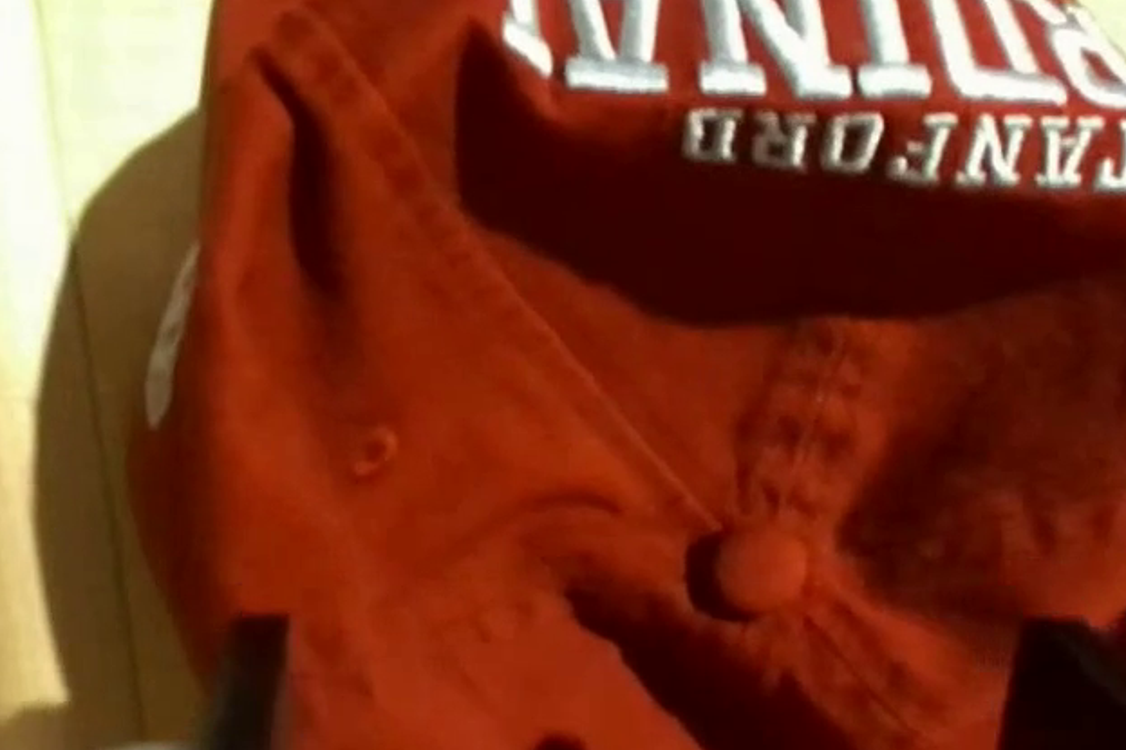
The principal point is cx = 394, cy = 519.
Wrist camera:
camera frame is x right, y down, z forward. where is the button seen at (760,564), in cm?
(5.7, 0.8, 21.0)
